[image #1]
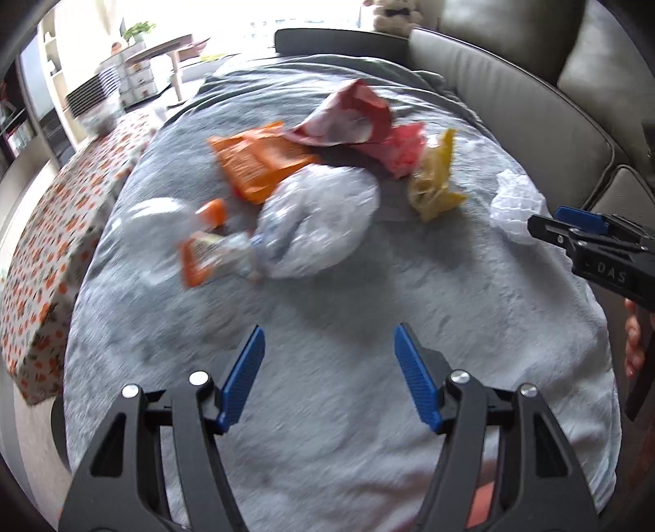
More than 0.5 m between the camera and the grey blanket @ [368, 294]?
no
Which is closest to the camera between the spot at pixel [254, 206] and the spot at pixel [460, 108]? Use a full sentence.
The nearer to the camera, of the spot at pixel [254, 206] and the spot at pixel [460, 108], is the spot at pixel [254, 206].
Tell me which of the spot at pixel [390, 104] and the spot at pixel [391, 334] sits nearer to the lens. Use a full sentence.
Looking at the spot at pixel [390, 104] and the spot at pixel [391, 334], the camera sits closer to the spot at pixel [391, 334].
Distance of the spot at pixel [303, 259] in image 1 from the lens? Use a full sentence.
From the lens, the spot at pixel [303, 259] in image 1 is about 0.218 m away.
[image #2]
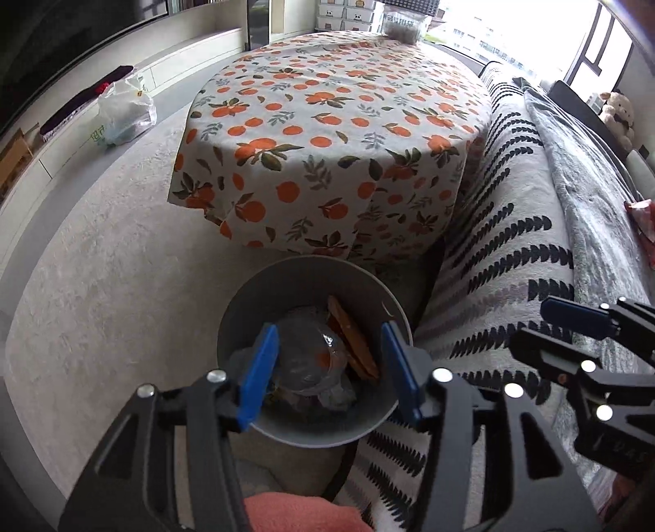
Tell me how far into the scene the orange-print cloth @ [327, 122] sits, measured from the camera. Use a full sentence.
The depth of the orange-print cloth @ [327, 122] is 0.249 m.
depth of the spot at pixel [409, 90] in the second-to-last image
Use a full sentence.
The picture puts the spot at pixel [409, 90] in the second-to-last image at a depth of 0.470 m.
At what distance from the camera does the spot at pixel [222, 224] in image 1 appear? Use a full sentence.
The spot at pixel [222, 224] in image 1 is at a depth of 0.266 m.
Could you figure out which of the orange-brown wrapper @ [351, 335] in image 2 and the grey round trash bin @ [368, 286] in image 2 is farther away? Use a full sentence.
Of the orange-brown wrapper @ [351, 335] in image 2 and the grey round trash bin @ [368, 286] in image 2, the more distant from the viewpoint is the orange-brown wrapper.
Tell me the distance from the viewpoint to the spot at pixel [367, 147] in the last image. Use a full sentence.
Looking through the camera, the spot at pixel [367, 147] in the last image is about 0.232 m away.
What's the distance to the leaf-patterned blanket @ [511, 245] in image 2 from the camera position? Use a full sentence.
From where the picture was taken, the leaf-patterned blanket @ [511, 245] in image 2 is about 0.245 m away.
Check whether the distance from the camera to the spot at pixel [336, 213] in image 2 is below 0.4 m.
yes
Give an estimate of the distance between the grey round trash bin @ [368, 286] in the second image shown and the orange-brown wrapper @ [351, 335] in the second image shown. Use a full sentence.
The 3D distance between the grey round trash bin @ [368, 286] in the second image shown and the orange-brown wrapper @ [351, 335] in the second image shown comes to 0.119 m.
